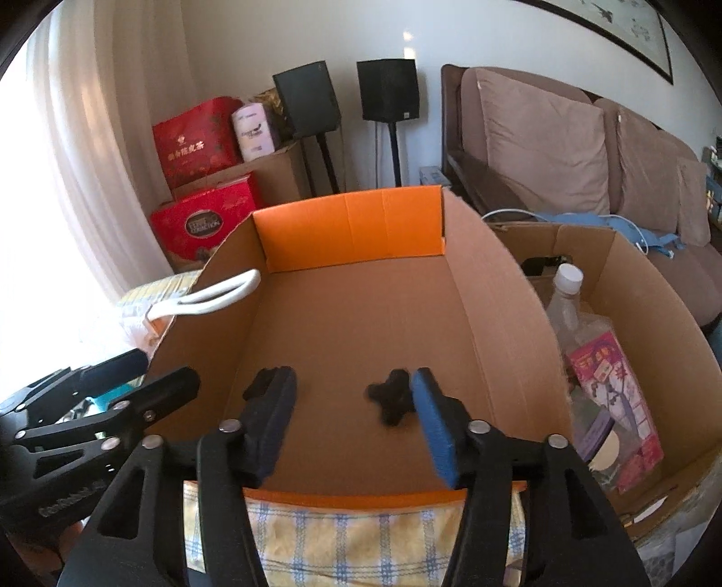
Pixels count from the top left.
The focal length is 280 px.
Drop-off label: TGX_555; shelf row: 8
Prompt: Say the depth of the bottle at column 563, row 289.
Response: 20.9cm

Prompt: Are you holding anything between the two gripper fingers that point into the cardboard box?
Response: No, there is nothing between those two gripper fingers.

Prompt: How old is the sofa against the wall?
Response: I can't tell how old the sofa is from a photo.

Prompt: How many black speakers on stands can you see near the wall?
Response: There are two black speakers on stands near the wall.

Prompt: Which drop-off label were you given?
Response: The drop-off label is TGX_555.

